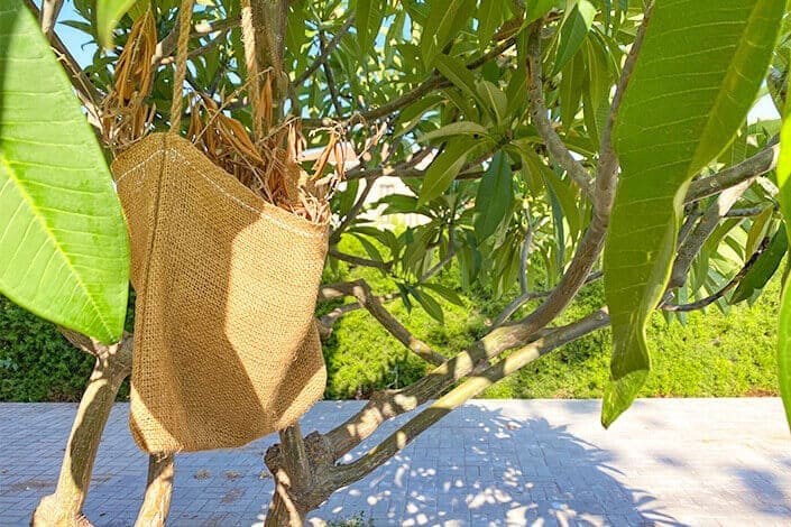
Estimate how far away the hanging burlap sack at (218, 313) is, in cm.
60.4
